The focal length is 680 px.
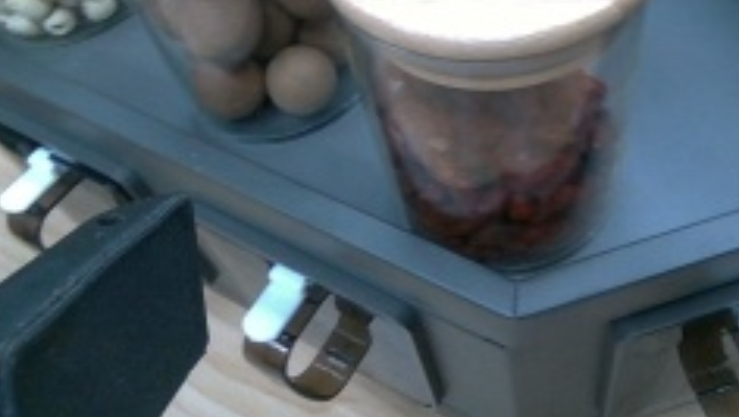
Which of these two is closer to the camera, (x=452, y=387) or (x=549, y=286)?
(x=549, y=286)

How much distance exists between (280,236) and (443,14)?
9.9 centimetres

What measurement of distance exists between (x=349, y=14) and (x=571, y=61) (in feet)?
0.132

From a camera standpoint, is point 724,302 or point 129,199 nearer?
point 724,302

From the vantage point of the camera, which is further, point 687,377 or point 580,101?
point 687,377

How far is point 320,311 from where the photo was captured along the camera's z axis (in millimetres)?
234

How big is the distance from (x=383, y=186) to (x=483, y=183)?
56 millimetres

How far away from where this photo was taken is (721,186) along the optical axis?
17.5 cm

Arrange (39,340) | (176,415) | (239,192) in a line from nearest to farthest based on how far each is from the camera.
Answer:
(39,340), (239,192), (176,415)

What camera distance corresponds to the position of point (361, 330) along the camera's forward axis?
0.750ft

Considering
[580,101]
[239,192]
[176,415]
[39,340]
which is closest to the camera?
[39,340]

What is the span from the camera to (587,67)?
0.118 m

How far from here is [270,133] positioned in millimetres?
214

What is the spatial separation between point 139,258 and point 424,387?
156mm

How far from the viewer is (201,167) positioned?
192mm

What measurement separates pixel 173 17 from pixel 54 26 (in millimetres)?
96

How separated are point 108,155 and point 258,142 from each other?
51mm

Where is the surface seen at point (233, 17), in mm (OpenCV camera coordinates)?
(-35, -51, 183)

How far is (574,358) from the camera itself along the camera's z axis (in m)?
0.178

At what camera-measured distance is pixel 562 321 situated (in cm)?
15.4

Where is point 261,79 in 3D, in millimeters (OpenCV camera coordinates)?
(-31, -39, 208)

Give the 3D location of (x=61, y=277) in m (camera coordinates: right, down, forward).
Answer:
(-0.031, 0.007, 0.075)

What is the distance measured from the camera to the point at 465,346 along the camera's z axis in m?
0.181
